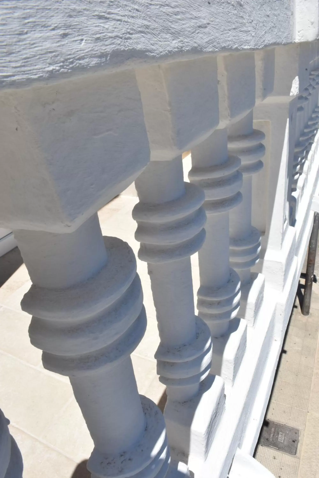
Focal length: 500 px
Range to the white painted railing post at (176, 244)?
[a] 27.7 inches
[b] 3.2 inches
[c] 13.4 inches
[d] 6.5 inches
a
